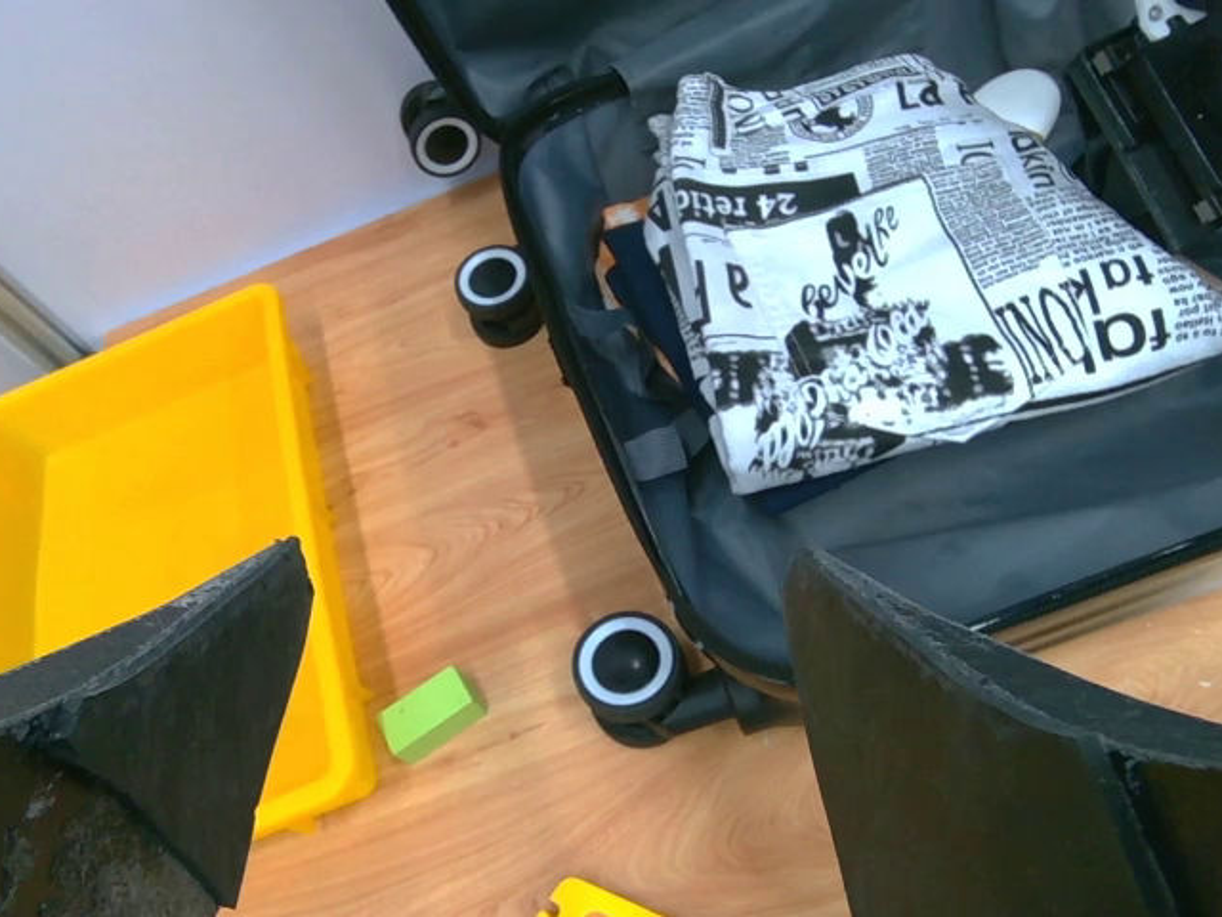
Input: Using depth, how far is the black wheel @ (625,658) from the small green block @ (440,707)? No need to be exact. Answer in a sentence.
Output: The vector from the black wheel @ (625,658) to the small green block @ (440,707) has a length of 0.11 m.
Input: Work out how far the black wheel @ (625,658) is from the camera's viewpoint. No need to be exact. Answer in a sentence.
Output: Looking through the camera, the black wheel @ (625,658) is about 0.39 m away.
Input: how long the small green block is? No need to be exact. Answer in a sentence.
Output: The physical length of the small green block comes to roughly 0.05 m.
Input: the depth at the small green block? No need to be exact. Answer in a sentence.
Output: Measured from the camera, the small green block is 0.43 m away.
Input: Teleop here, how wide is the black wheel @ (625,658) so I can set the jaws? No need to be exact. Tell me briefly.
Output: The black wheel @ (625,658) measures 0.05 m across.
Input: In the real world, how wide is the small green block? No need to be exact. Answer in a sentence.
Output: The estimated width of the small green block is 0.03 m.
